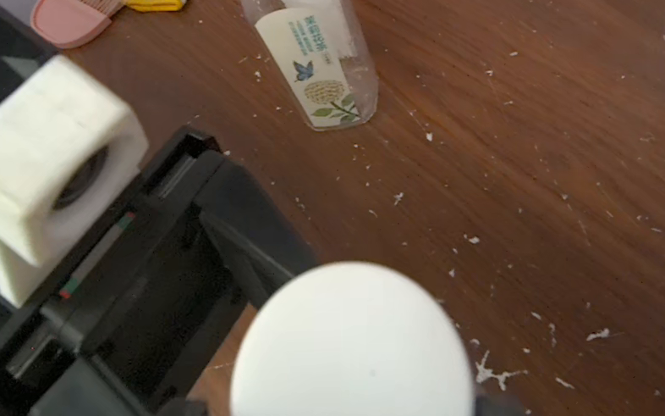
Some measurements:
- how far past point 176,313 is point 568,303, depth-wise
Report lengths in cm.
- around 14.0 cm
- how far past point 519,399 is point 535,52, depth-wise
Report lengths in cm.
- around 8.8 cm
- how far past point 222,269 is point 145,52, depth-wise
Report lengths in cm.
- around 32.3 cm
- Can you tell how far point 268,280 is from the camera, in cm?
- around 19.2 cm
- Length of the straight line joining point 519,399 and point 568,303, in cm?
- around 5.8 cm
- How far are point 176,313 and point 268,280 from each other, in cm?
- around 4.0 cm
